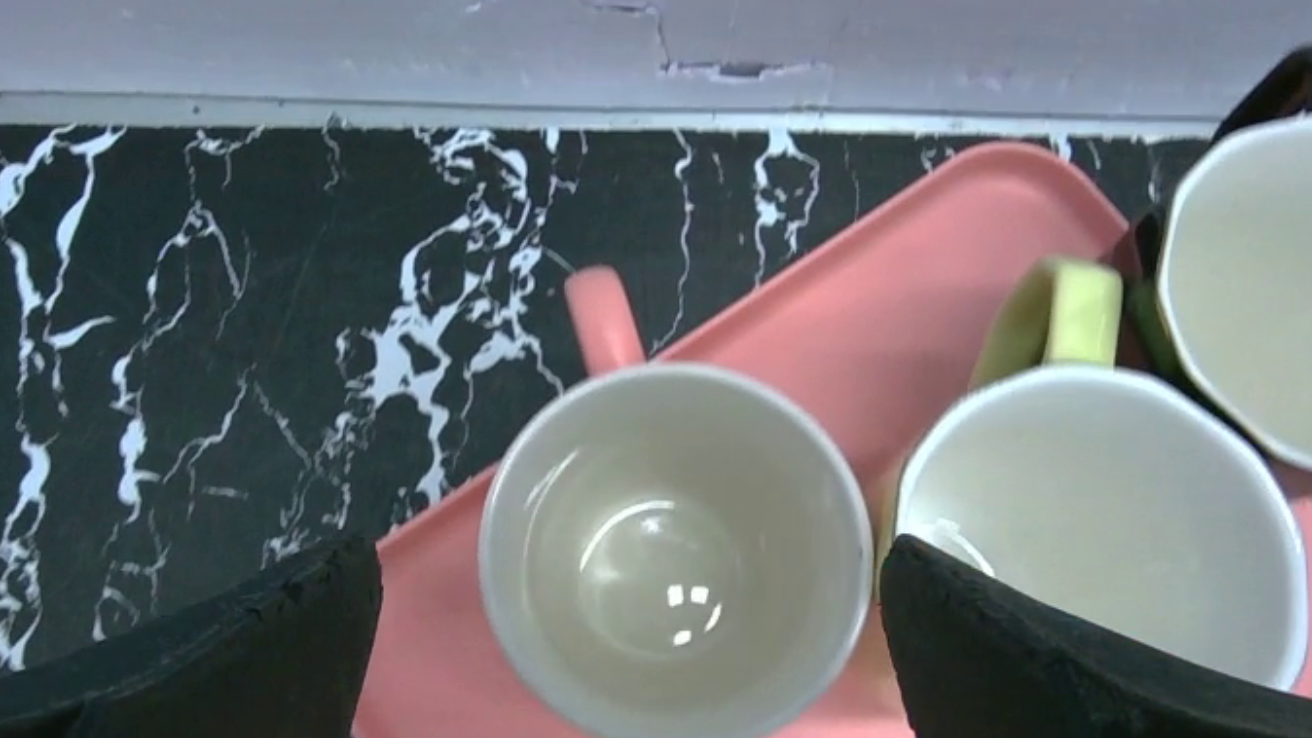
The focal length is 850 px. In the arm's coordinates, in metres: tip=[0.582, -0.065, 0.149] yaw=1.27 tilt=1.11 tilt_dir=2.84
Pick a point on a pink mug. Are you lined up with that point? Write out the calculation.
Pink mug: at (674, 620)
Going straight down, the gripper lands at: (629, 595)
Gap right in the picture ≈ 0.014 m
Gap up in the picture ≈ -0.007 m
Picture right, in the arm's axes = (cos(yaw), sin(yaw)) = (cos(1.27), sin(1.27)) = (0.296, 0.955)
Picture up, in the arm's axes = (-sin(yaw), cos(yaw)) = (-0.955, 0.296)
Move = gap right * picture right + gap up * picture up = 0.014 * (0.296, 0.955) + (-0.007) * (-0.955, 0.296) = (0.011, 0.011) m
Target = tip + move = (0.582, -0.065) + (0.011, 0.011) = (0.593, -0.054) m
Length of the move = sqrt(0.011^2 + 0.011^2) = 0.016 m
Lined up (within 0.02 m)? 0.016 < 0.02, so yes
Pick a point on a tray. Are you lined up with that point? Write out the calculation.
Tray: at (841, 345)
Going straight down, the gripper lands at: (629, 595)
Gap right in the picture ≈ 0.073 m
Gap up in the picture ≈ 0.086 m
Picture right, in the arm's axes = (cos(yaw), sin(yaw)) = (cos(1.27), sin(1.27)) = (0.296, 0.955)
Picture up, in the arm's axes = (-sin(yaw), cos(yaw)) = (-0.955, 0.296)
Move = gap right * picture right + gap up * picture up = 0.073 * (0.296, 0.955) + 0.086 * (-0.955, 0.296) = (-0.061, 0.095) m
Target = tip + move = (0.582, -0.065) + (-0.061, 0.095) = (0.521, 0.030) m
Length of the move = sqrt((-0.061)^2 + 0.095^2) = 0.113 m
Lined up (within 0.02 m)? 0.113 >= 0.02, so no
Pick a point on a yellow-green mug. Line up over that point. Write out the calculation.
Yellow-green mug: at (1096, 522)
Going straight down, the gripper lands at: (629, 595)
Gap right in the picture ≈ 0.106 m
Gap up in the picture ≈ 0.011 m
Picture right, in the arm's axes = (cos(yaw), sin(yaw)) = (cos(1.27), sin(1.27)) = (0.296, 0.955)
Picture up, in the arm's axes = (-sin(yaw), cos(yaw)) = (-0.955, 0.296)
Move = gap right * picture right + gap up * picture up = 0.106 * (0.296, 0.955) + 0.011 * (-0.955, 0.296) = (0.021, 0.104) m
Target = tip + move = (0.582, -0.065) + (0.021, 0.104) = (0.603, 0.039) m
Length of the move = sqrt(0.021^2 + 0.104^2) = 0.106 m
Lined up before the move (within 0.02 m)? 0.106 >= 0.02, so no
